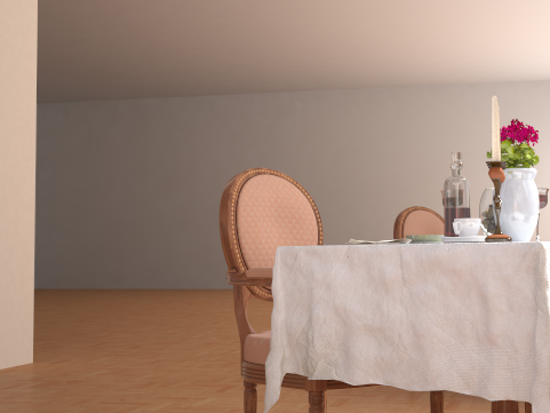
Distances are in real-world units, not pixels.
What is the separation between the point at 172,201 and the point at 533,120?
752cm

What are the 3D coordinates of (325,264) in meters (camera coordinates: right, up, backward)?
(0.12, -0.14, -2.35)

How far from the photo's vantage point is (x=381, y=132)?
20.1 metres

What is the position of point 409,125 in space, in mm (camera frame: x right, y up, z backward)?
(2669, 1606, -19930)

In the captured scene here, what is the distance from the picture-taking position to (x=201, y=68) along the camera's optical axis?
18006mm

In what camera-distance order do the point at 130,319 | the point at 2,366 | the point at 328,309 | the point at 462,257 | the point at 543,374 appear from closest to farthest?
the point at 543,374 < the point at 462,257 < the point at 328,309 < the point at 2,366 < the point at 130,319

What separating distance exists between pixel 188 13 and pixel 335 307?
12.1m

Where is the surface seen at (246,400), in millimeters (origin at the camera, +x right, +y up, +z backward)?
(-82, -563, -2958)

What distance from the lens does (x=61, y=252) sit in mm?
21836

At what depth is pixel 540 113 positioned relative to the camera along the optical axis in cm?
1926

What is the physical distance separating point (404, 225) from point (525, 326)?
12.0 ft

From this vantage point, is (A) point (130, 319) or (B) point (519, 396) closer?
(B) point (519, 396)

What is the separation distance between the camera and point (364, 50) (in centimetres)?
1651

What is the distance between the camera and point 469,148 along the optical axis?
19605 millimetres

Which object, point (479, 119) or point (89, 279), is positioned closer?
point (479, 119)

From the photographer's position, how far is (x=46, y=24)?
576 inches

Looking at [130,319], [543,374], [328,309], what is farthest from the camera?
[130,319]

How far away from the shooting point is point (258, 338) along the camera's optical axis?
2.80 m

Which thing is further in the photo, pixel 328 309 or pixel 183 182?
pixel 183 182

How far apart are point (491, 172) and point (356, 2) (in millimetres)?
11529

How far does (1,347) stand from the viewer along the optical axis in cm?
609

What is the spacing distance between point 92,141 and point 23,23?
613 inches

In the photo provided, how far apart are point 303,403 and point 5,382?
5.84 feet
